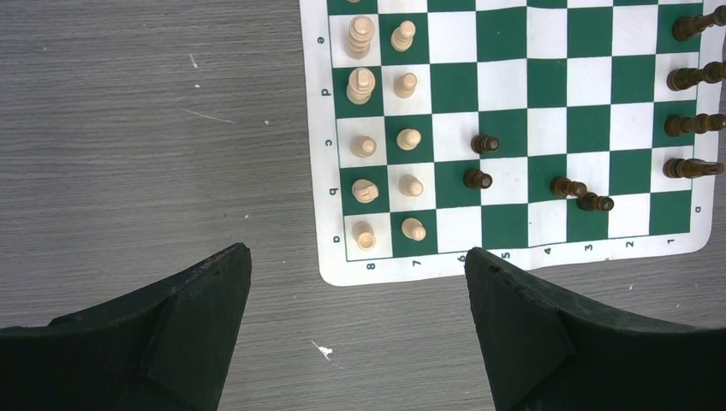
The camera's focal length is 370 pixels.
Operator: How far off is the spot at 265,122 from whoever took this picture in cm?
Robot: 27.5
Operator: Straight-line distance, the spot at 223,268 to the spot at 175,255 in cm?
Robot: 19.2
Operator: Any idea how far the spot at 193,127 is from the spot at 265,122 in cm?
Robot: 5.3
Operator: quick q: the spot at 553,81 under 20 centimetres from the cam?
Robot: no
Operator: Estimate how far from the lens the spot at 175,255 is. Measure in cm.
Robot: 28.4
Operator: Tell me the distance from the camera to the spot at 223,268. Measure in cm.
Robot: 12.0
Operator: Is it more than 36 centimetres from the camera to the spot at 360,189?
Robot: no
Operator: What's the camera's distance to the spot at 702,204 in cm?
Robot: 31.2
